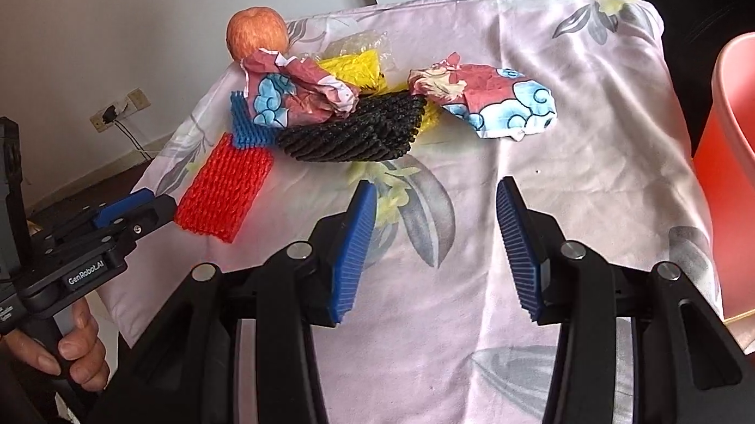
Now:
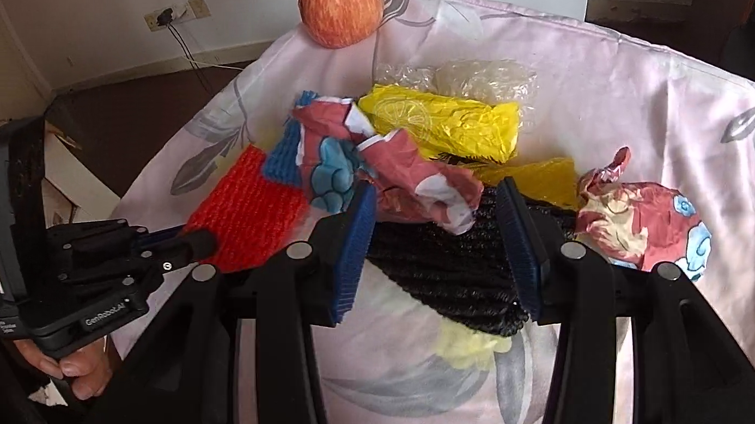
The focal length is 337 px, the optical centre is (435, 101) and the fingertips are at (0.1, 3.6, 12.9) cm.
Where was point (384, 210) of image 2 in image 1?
[301, 113]
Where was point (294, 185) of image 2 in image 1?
[262, 146]
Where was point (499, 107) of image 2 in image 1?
[364, 53]
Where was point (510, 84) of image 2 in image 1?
[369, 41]
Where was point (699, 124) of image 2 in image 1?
[531, 33]
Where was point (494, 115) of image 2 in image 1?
[362, 58]
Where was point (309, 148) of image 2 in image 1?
[252, 87]
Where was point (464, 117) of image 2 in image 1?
[343, 64]
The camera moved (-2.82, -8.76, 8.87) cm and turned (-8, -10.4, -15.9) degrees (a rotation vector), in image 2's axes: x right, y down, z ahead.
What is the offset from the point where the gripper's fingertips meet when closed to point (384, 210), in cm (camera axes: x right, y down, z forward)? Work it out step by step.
Same point in image 1: (301, 113)
Lens distortion: small
Without the rotation = (301, 113) rotated by (8, 10.4, 15.9) degrees = (374, 39)
Parallax in y = 39 - 210 = -171 px
Pixels from centre = 39 - 101 = -62 px
Depth = (focal length * move down - pixels from centre * move ahead) / parallax = (337 * (-8.76) - (-62) * 8.87) / (-171) = (-2952.12 - (-549.94)) / (-171) = -2402.18 / (-171) = 14.0 cm
Right of the camera ~ -2.2 cm
Down from the camera ~ 4.8 cm
From the fingertips = (right, down, depth) - fingertips = (-2.2, 4.8, 14.0) - (0.1, 3.6, 12.9) = (-2.3, 1.2, 1.1) cm
Would closing now pinch that exact spot? maybe
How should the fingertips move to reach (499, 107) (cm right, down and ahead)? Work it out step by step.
Same point in image 1: (364, 53)
Lens distortion: small
Without the rotation = (364, 53) rotated by (8, 10.4, 15.9) degrees = (447, -4)
Parallax in y = -4 - 107 = -111 px
Pixels from centre = -4 - 101 = -105 px
Depth = (focal length * move down - pixels from centre * move ahead) / parallax = (337 * (-8.76) - (-105) * 8.87) / (-111) = (-2952.12 - (-931.35)) / (-111) = -2020.77 / (-111) = 18.2 cm
Right of the camera = (x - centre x) * depth / focal length = (499 - 435) * 18.2 / 337 = 3.5 cm
Down from the camera = (y - centre y) * depth / focal length = (107 - 101) * 18.2 / 337 = 0.3 cm
From the fingertips = (right, down, depth) - fingertips = (3.5, 0.3, 18.2) - (0.1, 3.6, 12.9) = (3.4, -3.3, 5.3) cm
Would closing now pinch that exact spot? no
